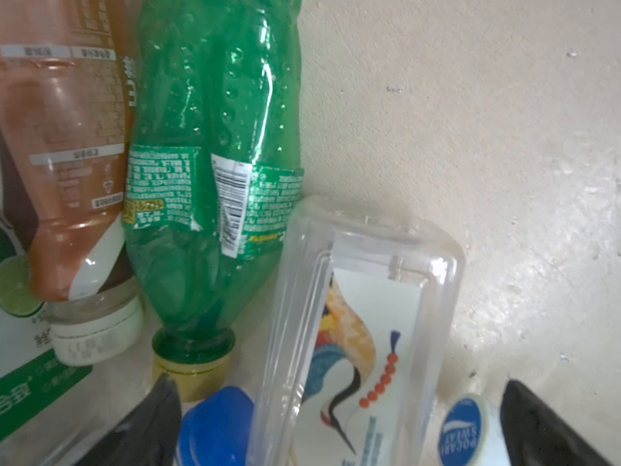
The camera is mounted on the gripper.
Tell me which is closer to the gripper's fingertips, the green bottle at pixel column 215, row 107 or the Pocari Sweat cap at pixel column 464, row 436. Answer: The Pocari Sweat cap
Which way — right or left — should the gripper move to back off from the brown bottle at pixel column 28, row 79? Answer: Right
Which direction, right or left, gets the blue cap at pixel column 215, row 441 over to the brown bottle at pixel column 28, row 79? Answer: Left
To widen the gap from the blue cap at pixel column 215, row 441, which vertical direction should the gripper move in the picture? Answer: Up
